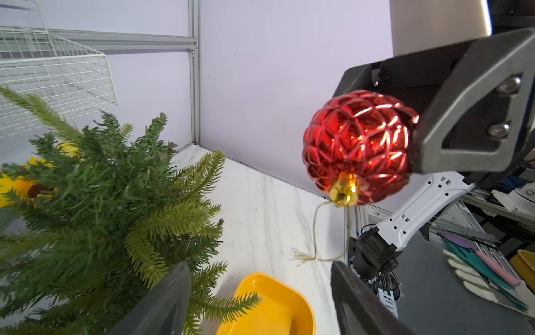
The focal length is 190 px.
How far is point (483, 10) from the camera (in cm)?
11.2
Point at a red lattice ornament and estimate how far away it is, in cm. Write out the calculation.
Pixel: (357, 133)
Edges: (348, 205), (367, 91)
Span in pixels = √((367 - 348)² + (205 - 91)²) = 116 px
Real span ≈ 5.5 cm
Depth = focal length · real span / span in pixels = 190 · 5.5 / 116 = 9.0 cm
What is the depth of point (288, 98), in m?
0.69
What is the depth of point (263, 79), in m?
0.70
